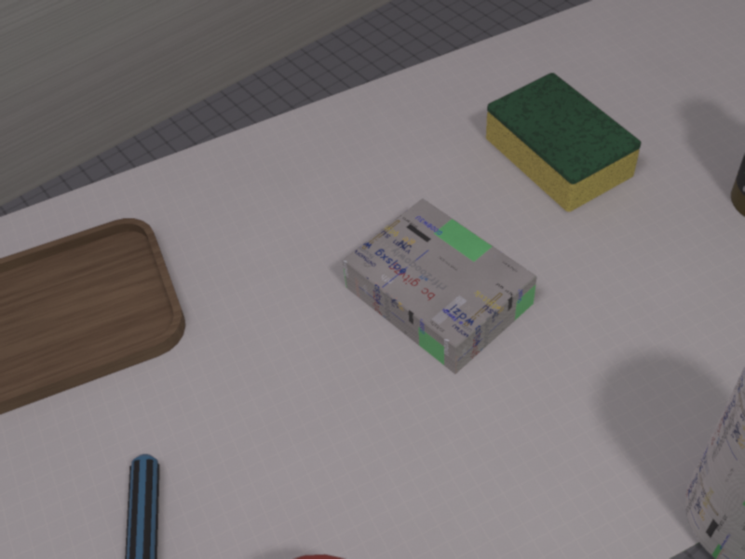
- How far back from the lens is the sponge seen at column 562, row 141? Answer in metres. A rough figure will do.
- 0.58m.
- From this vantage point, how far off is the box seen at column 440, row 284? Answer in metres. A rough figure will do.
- 0.51m.
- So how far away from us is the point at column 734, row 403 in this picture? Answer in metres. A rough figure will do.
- 0.37m.
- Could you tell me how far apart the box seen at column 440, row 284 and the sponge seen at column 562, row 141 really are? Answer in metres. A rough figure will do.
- 0.14m.
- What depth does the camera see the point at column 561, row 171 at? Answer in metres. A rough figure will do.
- 0.56m.
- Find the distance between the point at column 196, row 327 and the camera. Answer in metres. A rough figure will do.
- 0.54m.
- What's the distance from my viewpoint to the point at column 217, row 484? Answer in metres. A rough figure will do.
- 0.48m.
